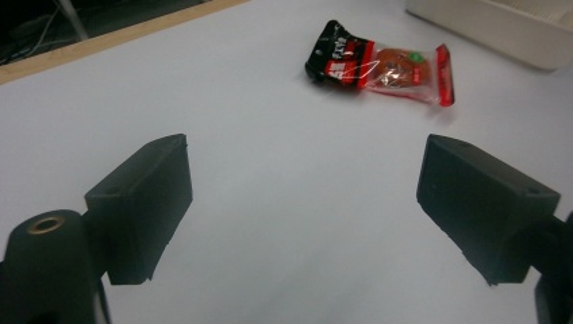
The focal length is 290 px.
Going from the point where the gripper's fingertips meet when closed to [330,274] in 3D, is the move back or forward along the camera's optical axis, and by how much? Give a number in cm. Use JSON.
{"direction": "forward", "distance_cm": 8.6}

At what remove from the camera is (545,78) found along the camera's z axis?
0.339 m

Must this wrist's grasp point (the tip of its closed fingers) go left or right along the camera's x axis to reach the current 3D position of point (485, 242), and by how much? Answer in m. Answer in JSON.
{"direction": "right", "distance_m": 0.046}

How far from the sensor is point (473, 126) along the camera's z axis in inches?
11.30

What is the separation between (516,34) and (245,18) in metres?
0.336

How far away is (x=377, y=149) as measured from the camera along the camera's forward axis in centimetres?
26.4

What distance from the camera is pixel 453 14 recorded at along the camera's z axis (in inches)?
14.88

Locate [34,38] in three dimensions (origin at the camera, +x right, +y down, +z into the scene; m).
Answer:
(-1.307, -0.644, 1.511)

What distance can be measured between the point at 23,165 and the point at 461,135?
387mm

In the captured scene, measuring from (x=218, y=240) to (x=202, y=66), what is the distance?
0.213 meters

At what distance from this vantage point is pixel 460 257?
0.670ft

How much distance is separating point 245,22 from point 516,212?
40.5 cm

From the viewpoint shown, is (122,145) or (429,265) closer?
(429,265)

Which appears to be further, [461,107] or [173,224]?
[461,107]

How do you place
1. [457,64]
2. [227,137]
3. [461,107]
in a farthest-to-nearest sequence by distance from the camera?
[457,64], [461,107], [227,137]

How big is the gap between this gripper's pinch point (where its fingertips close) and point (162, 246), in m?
0.055

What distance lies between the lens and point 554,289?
58mm

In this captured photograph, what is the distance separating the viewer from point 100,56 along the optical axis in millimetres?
340

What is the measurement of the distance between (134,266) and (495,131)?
32.6 cm

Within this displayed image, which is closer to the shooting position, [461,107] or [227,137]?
[227,137]

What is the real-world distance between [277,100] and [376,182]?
13.0cm

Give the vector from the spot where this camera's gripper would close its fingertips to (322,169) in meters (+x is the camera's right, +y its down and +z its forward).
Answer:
(0.025, 0.011, 0.140)

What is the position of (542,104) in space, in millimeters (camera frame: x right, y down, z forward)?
(274, -62, 311)

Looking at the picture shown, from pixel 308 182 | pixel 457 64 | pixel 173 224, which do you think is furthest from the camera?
pixel 457 64

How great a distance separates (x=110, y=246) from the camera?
66 mm

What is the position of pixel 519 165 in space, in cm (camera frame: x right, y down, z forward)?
(20.7, 0.3, 25.8)

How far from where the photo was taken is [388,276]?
19.4cm
